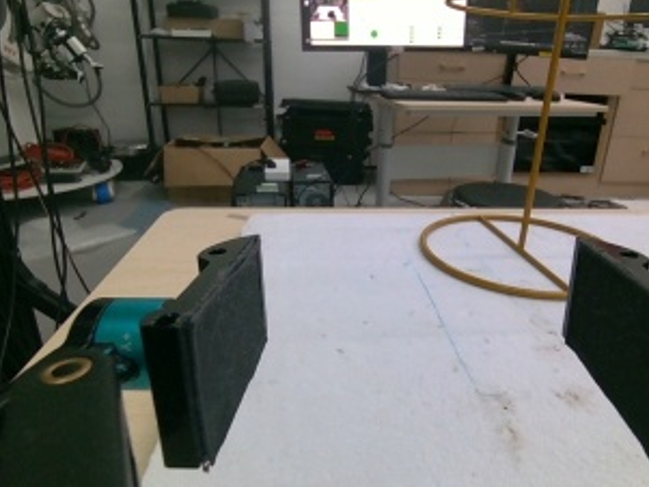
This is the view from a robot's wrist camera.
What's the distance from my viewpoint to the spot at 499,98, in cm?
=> Maybe 161.1 cm.
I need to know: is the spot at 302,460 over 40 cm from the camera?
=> No
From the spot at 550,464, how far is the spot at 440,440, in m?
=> Approximately 0.043 m.
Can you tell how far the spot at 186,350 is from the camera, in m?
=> It's roughly 0.069 m from the lens.
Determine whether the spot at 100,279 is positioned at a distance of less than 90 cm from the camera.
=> No
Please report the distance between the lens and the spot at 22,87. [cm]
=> Close to 248.2 cm.
